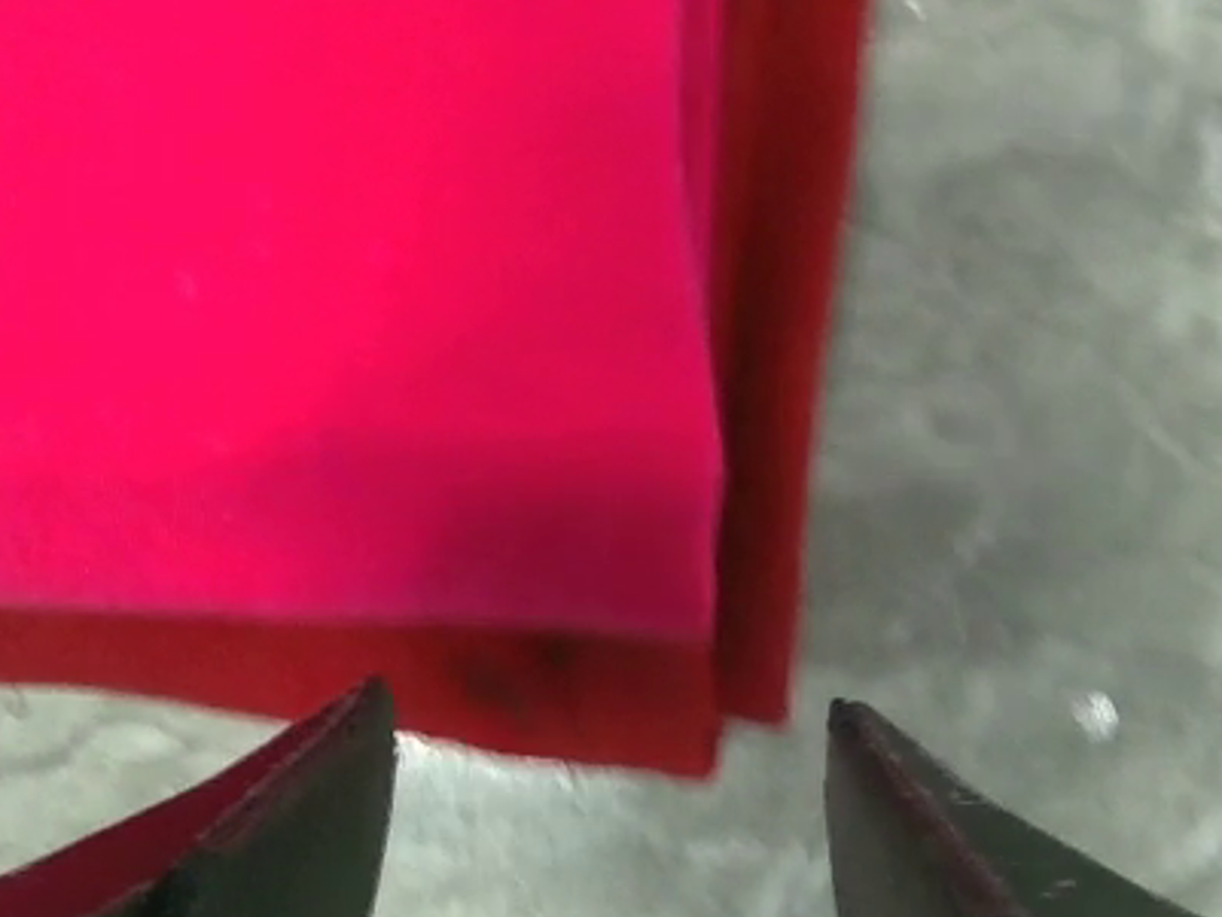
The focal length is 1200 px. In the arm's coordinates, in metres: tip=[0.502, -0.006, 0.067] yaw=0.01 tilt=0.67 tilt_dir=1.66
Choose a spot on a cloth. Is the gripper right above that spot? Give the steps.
Cloth: pixel (556, 693)
Spot straight below the gripper: (632, 656)
Error right in the picture ≈ -0.012 m
Error up in the picture ≈ -0.007 m
Picture right, in the arm's axes = (cos(yaw), sin(yaw)) = (cos(0.01), sin(0.01)) = (1.000, 0.010)
Picture up, in the arm's axes = (-sin(yaw), cos(yaw)) = (-0.010, 1.000)
Move = error right · picture right + error up · picture up = -0.012 · (1.000, 0.010) + (-0.007) · (-0.010, 1.000) = (-0.012, -0.007) m
Target = tip + move = (0.502, -0.006) + (-0.012, -0.007) = (0.490, -0.013) m
Length of the move = √((-0.012)² + (-0.007)²) = 0.014 m
Lined up (within 0.02 m)? 0.014 < 0.02, so yes
